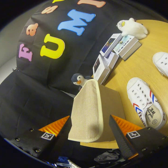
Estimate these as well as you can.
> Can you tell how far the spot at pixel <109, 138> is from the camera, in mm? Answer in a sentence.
The camera is separated from the spot at pixel <109, 138> by 161 millimeters.
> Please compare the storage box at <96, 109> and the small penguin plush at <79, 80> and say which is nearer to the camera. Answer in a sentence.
In the comparison between the storage box at <96, 109> and the small penguin plush at <79, 80>, the closer to the camera is the storage box.
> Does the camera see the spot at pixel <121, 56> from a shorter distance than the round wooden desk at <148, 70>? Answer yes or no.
No
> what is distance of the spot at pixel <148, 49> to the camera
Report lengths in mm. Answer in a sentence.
The spot at pixel <148, 49> sits 234 millimeters from the camera.
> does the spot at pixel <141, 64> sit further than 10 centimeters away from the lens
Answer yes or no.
Yes
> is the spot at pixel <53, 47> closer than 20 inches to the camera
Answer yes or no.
No
